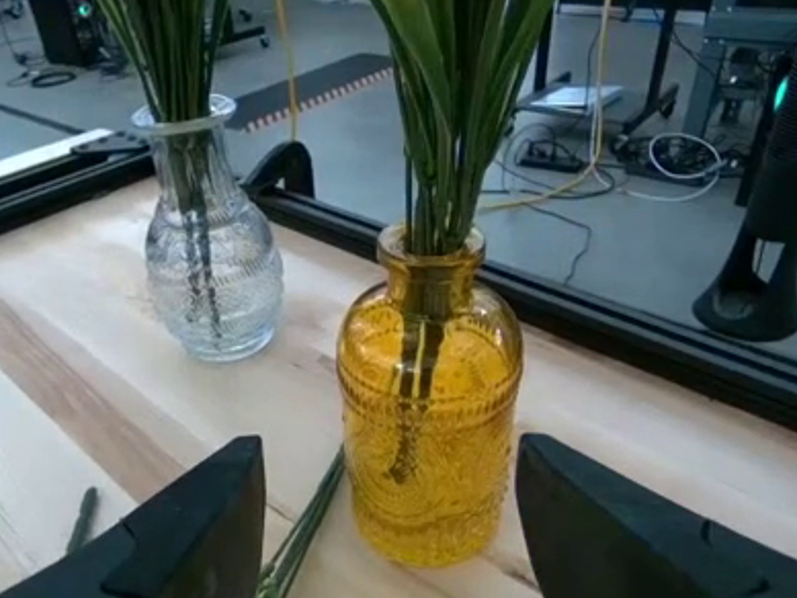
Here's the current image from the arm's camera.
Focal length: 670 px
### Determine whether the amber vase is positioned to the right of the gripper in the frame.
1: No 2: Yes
2

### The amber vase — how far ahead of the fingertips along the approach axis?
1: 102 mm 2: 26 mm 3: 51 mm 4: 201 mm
1

